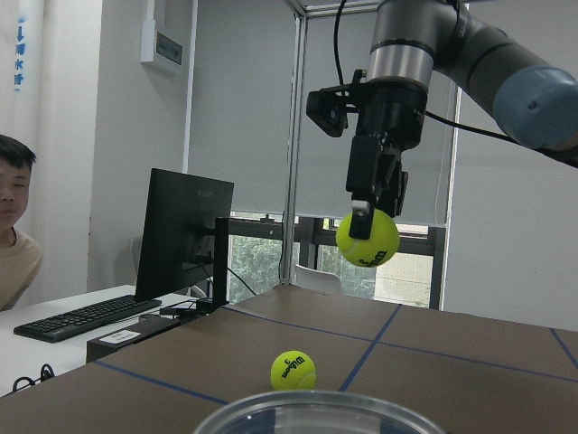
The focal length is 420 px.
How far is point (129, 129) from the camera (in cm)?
238.4
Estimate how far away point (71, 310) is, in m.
1.320
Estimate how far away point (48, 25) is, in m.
2.210
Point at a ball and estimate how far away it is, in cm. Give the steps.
Pixel: (372, 252)
Endpoints: (336, 244), (399, 233)
Span in pixels = sqrt((399 - 336)^2 + (244 - 233)^2) = 64 px
Real span ≈ 7.0 cm
Depth = focal length * real span / span in pixels = 420 * 7.0 / 64 = 45.9 cm
